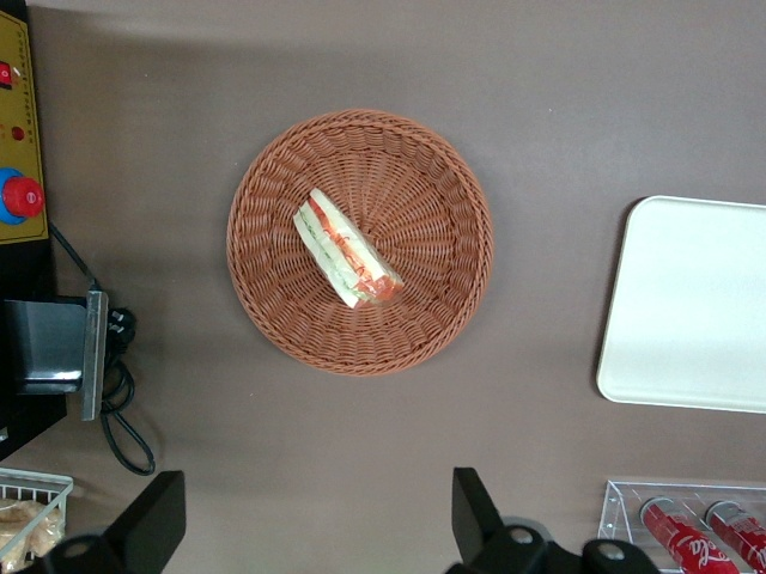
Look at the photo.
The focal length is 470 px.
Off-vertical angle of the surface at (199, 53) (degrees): 90°
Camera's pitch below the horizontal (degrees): 79°
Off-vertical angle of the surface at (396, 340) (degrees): 44°
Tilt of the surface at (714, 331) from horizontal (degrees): 0°
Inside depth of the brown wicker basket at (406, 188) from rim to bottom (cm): 4 cm
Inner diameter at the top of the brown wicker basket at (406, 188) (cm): 28 cm
